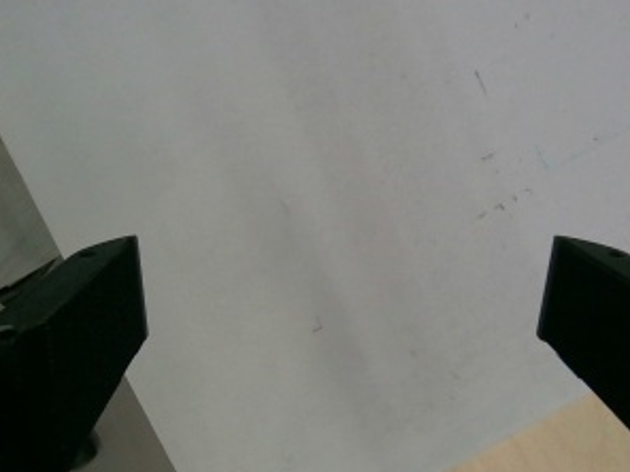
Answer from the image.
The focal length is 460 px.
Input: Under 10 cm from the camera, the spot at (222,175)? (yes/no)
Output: No.
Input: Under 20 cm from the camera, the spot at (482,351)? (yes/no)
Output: No.
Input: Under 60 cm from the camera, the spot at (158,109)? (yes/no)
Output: Yes.
